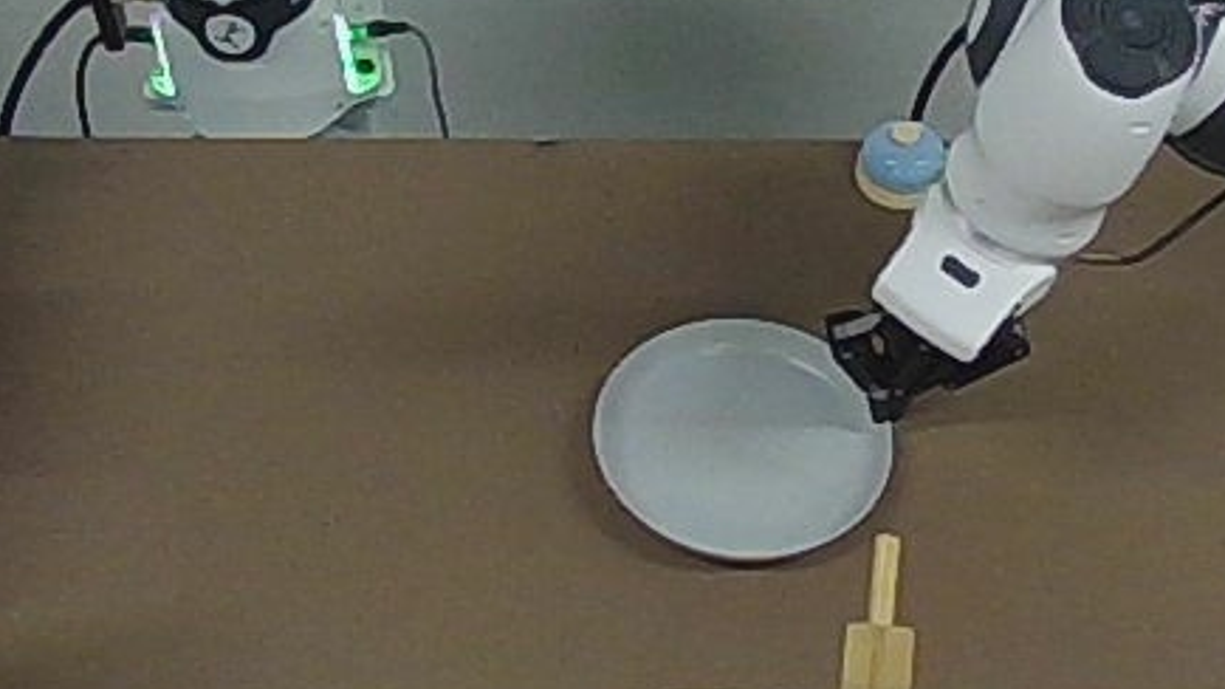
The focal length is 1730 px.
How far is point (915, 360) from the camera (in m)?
1.00
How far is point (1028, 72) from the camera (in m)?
0.81
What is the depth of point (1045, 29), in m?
0.80
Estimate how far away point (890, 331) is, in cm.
99.0
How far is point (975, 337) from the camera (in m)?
0.88
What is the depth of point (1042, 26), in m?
0.80
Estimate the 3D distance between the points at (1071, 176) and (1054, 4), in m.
0.08
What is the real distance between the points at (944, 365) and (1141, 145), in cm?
23.8
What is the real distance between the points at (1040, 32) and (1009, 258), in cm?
12.6
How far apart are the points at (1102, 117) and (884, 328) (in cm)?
22.5
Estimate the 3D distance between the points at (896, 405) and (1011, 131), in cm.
27.4
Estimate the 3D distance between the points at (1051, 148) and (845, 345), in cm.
21.6
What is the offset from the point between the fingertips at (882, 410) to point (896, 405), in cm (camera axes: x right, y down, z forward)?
0.7, -0.3, -2.6
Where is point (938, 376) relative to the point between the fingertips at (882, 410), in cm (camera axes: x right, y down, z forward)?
2.9, -1.9, -6.3
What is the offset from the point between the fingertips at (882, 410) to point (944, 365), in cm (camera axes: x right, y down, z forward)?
3.2, -2.5, -7.1
